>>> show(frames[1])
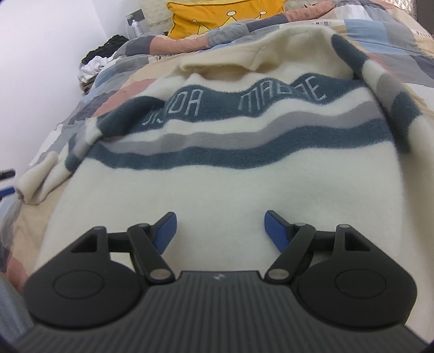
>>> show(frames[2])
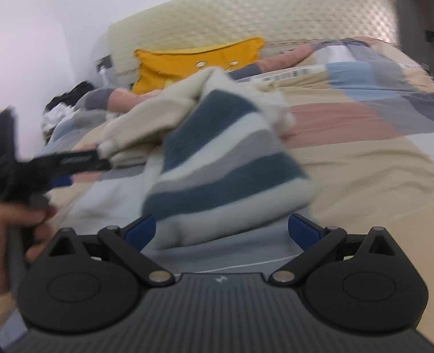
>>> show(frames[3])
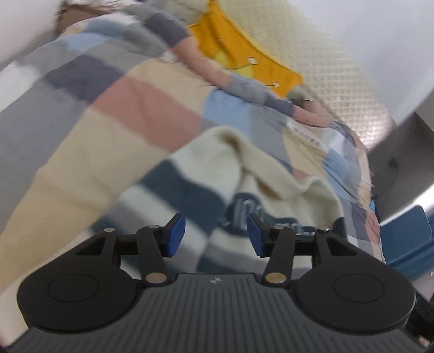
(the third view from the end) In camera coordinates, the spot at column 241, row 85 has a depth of 33.8 centimeters.
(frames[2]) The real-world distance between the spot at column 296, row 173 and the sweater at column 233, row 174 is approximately 6.8 centimeters.
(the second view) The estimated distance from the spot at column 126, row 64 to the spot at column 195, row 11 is 54.3 centimeters.
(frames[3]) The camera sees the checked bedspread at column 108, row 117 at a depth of 34.5 centimeters.
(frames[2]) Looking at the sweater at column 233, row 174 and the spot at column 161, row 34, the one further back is the spot at column 161, row 34.
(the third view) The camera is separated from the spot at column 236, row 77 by 72.7 centimeters.
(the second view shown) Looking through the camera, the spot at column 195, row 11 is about 90.1 centimeters away.
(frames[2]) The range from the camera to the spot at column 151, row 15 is 93.1 centimeters.
